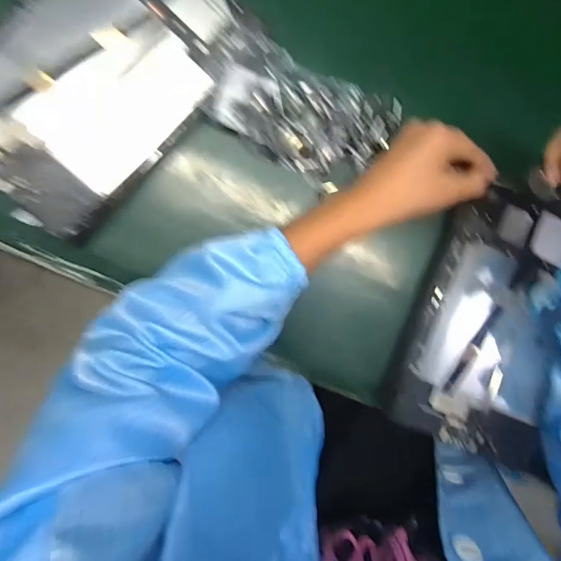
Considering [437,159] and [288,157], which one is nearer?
[437,159]

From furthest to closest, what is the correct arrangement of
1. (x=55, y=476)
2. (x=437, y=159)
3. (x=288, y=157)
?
1. (x=288, y=157)
2. (x=437, y=159)
3. (x=55, y=476)

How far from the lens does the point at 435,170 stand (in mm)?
335

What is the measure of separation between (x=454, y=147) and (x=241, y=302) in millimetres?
212

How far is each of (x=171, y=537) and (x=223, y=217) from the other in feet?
0.80

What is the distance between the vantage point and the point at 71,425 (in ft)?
0.97

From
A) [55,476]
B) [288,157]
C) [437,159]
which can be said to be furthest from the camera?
[288,157]

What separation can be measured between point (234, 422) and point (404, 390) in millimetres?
149

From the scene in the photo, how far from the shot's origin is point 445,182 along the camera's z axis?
1.117ft

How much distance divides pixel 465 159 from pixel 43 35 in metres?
0.35

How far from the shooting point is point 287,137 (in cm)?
37.6

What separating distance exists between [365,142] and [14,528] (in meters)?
0.36

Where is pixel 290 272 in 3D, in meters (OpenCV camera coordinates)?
(0.009, -0.007, 0.336)

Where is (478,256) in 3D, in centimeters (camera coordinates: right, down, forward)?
(18.4, -2.3, 38.5)

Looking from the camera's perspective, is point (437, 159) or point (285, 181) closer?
point (437, 159)

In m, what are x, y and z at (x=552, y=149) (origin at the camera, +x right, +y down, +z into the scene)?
(0.198, -0.096, 0.290)

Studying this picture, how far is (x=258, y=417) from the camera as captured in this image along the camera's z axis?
37.9 centimetres

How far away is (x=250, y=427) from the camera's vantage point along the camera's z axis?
364mm

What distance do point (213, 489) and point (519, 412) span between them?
30.4cm

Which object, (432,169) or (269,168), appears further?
(269,168)

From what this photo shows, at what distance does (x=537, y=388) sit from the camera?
398 mm

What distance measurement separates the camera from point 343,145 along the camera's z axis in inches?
15.20

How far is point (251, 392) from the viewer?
407 millimetres
